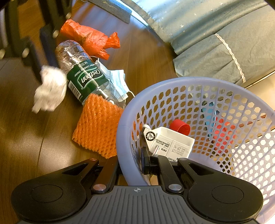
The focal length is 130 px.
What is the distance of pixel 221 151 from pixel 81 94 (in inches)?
10.22

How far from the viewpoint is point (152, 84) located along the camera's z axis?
0.417 metres

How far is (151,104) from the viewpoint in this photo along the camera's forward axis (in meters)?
0.156

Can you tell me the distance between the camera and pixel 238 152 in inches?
6.97

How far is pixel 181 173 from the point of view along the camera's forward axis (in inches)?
2.83

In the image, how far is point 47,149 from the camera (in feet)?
0.468

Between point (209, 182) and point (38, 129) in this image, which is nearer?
point (209, 182)

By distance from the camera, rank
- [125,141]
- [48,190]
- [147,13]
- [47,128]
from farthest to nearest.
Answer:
[147,13]
[47,128]
[125,141]
[48,190]

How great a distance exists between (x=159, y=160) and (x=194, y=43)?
0.806 m

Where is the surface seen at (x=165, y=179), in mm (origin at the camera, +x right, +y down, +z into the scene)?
(14, 31, 61)

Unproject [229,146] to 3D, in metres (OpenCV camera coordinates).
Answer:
(0.170, 0.049, 0.190)

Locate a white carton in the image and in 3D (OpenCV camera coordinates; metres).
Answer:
(169, 143), at (0.033, 0.025, 0.132)

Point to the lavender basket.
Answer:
(123, 138)

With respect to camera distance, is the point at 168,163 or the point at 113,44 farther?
the point at 113,44

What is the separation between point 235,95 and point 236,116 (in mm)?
38

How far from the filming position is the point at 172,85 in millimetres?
167

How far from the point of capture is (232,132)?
0.176 metres

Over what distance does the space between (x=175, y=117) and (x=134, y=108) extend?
9.4cm

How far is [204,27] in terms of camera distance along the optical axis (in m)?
0.555
